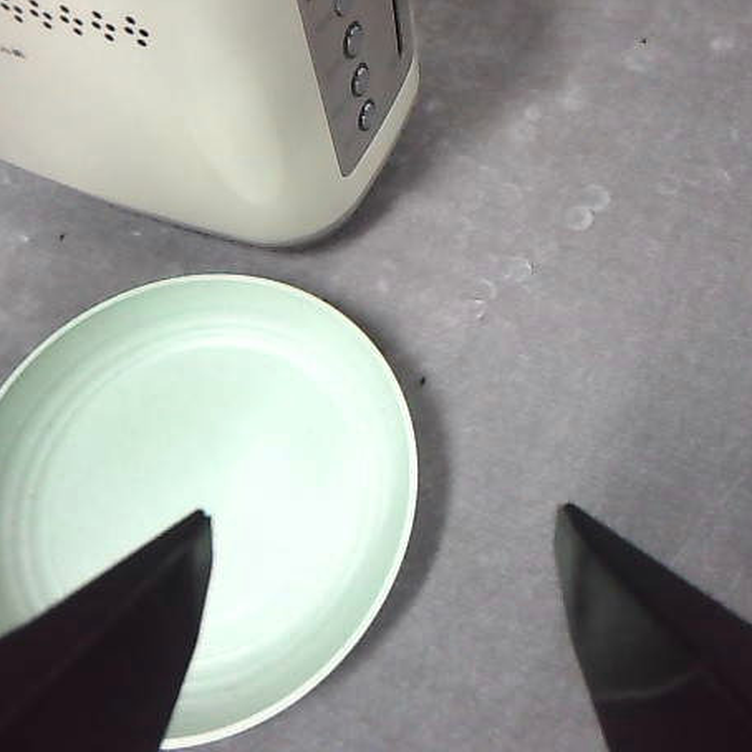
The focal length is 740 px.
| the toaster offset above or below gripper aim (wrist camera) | 60 millimetres up. |
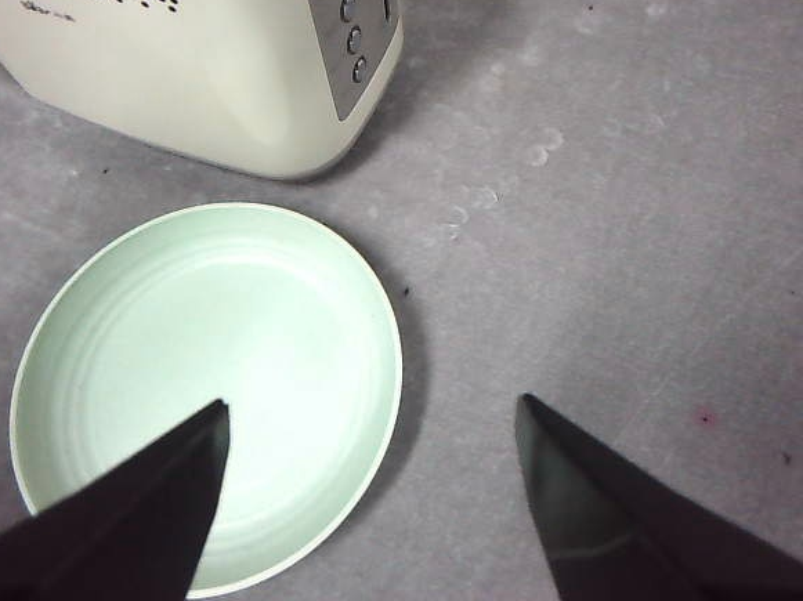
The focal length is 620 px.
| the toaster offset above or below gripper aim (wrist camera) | 60 millimetres up. |
